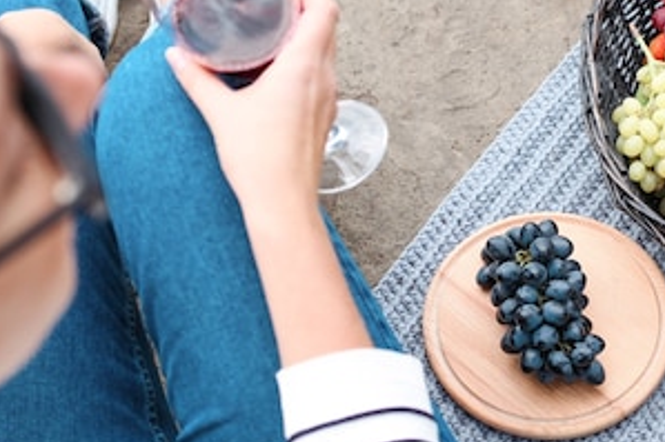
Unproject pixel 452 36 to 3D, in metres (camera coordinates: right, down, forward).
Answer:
(0.19, -0.29, 1.72)

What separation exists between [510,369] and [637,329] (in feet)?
0.57

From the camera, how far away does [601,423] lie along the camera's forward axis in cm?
135

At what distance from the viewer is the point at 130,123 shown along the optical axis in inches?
44.5

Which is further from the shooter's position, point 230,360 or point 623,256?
point 623,256

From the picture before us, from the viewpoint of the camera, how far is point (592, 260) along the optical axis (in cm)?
142

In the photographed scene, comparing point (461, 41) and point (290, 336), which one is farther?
point (461, 41)

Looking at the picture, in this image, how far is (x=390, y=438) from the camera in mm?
837

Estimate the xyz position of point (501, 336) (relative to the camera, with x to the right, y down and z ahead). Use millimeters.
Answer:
(217, 149, 1396)

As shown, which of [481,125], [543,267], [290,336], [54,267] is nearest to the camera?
[54,267]

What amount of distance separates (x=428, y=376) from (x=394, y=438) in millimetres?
605

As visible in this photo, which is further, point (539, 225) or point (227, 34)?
point (539, 225)

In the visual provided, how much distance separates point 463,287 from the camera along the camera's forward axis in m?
1.43

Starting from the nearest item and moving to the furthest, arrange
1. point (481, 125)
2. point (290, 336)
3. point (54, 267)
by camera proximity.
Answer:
point (54, 267) → point (290, 336) → point (481, 125)

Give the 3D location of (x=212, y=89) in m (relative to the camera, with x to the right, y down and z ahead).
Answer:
(-0.11, -0.12, 1.04)

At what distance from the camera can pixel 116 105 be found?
1.16m

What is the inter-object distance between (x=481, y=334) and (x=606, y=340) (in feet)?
0.53

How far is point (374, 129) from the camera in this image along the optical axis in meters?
1.62

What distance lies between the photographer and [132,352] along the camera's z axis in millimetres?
1141

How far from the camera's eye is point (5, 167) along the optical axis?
0.51 meters

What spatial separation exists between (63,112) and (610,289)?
991 mm

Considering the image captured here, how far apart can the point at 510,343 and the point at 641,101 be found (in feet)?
1.16

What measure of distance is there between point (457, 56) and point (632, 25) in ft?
1.15
